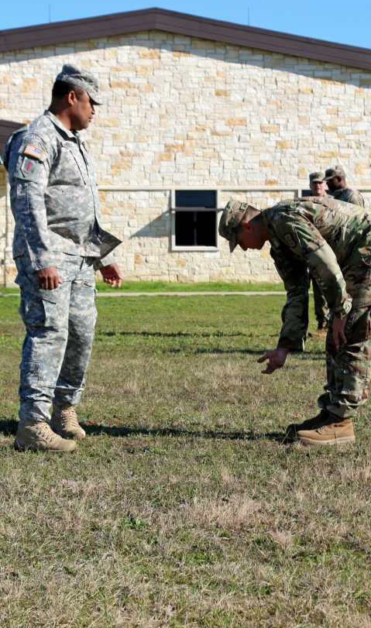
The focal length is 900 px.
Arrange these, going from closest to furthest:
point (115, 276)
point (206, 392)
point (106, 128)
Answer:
point (115, 276), point (206, 392), point (106, 128)

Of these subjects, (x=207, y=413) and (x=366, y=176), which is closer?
(x=207, y=413)

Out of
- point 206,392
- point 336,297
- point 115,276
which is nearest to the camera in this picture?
point 336,297

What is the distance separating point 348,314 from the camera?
5.42 m

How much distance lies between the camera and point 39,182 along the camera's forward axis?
5.18 meters

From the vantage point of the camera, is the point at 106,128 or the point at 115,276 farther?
the point at 106,128

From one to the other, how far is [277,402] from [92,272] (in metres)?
2.20

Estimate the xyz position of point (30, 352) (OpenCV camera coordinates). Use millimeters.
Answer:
(-912, 228, 5331)

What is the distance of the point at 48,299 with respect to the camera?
17.3 ft

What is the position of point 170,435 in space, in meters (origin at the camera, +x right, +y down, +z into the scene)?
(-0.10, 0.80, 5.91)

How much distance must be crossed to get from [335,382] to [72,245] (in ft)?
6.02

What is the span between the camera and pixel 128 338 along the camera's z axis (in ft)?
39.3

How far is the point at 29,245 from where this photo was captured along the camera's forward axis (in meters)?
5.19

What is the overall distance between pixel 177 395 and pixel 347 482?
295cm

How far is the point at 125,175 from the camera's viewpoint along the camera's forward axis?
2604 cm

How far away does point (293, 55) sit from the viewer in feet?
85.7

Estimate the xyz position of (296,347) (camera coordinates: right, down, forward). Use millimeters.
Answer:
(655, 197, 5306)

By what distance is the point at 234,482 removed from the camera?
4702 millimetres

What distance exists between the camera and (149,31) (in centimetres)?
2605

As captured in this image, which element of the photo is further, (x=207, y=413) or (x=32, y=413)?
(x=207, y=413)

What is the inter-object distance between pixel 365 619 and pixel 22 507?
6.10 feet

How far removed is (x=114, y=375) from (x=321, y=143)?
19190 mm

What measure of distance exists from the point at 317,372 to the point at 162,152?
1813cm
